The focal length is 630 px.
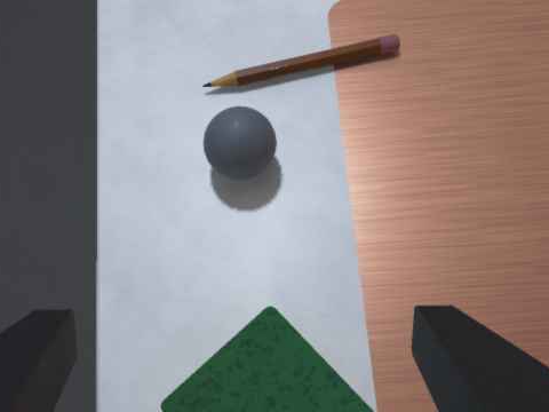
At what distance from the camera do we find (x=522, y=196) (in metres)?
0.37

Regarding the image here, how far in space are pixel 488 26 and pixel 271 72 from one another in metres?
0.15

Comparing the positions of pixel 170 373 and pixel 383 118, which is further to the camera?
pixel 383 118

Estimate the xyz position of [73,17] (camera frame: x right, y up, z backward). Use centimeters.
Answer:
(-48.3, 45.2, -149.9)

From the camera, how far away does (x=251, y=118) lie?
0.35 metres

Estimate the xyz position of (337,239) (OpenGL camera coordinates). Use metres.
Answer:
(0.036, -0.019, -0.363)

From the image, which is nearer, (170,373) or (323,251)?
(170,373)

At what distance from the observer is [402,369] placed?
33.1 cm

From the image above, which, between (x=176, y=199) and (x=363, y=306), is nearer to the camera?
(x=363, y=306)

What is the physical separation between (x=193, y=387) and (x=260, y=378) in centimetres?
3.3

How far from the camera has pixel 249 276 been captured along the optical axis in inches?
14.00

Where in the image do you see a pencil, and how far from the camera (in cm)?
(309,62), 40.4 cm

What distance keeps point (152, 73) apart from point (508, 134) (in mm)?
229

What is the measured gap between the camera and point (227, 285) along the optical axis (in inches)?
13.93

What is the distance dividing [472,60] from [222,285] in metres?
0.22

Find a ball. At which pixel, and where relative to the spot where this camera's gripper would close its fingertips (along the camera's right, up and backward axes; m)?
(239, 143), offset (-0.013, 0.058, -0.226)

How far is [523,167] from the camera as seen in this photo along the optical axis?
0.38 m

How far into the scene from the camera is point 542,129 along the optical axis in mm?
389

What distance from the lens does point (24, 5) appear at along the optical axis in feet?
4.99
